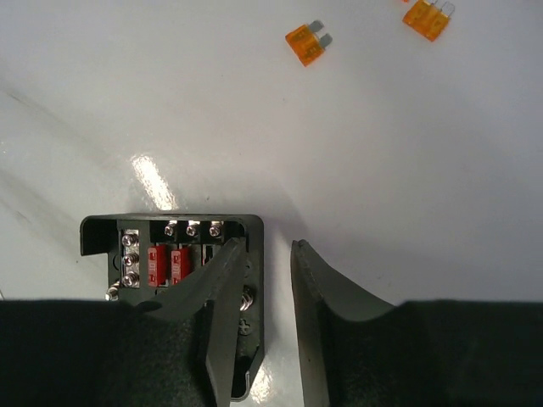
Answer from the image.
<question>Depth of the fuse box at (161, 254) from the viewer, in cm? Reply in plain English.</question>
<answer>The picture puts the fuse box at (161, 254) at a depth of 16.5 cm.</answer>
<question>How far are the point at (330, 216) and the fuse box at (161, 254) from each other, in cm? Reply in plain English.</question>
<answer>distance from the point at (330, 216) to the fuse box at (161, 254) is roughly 8.7 cm</answer>
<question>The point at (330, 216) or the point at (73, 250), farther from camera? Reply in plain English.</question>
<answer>As for the point at (330, 216) and the point at (73, 250), the farther away is the point at (73, 250).</answer>
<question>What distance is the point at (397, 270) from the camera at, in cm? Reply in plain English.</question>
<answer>The estimated depth of the point at (397, 270) from the camera is 16.7 cm.</answer>
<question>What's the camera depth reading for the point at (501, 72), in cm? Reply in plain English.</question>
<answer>In camera coordinates, the point at (501, 72) has a depth of 15.5 cm.</answer>
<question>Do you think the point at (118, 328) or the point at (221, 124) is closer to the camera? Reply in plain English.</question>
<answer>In the depth comparison of the point at (118, 328) and the point at (221, 124), the closer one is the point at (118, 328).</answer>
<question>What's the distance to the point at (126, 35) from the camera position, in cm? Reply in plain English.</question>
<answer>The point at (126, 35) has a depth from the camera of 19.5 cm.</answer>
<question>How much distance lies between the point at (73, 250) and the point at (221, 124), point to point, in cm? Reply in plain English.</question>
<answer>The estimated distance from the point at (221, 124) to the point at (73, 250) is 12.2 cm.</answer>
